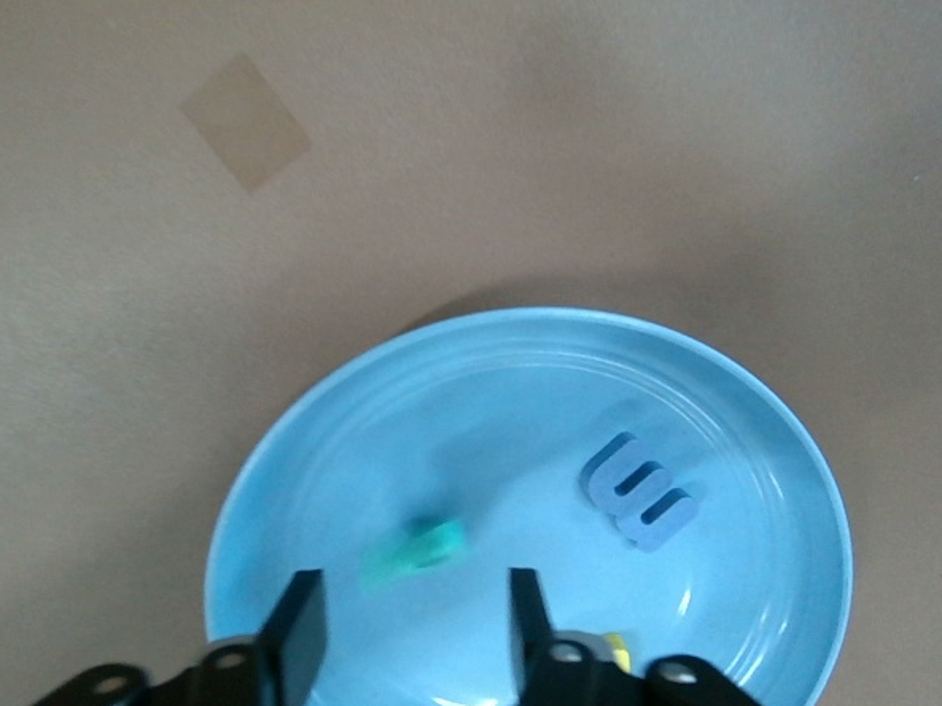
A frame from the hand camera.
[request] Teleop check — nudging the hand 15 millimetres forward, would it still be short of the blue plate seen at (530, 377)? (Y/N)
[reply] Y
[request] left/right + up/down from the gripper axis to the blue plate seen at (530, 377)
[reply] right 33 millimetres / up 57 millimetres
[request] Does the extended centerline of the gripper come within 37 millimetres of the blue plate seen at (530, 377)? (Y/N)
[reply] N
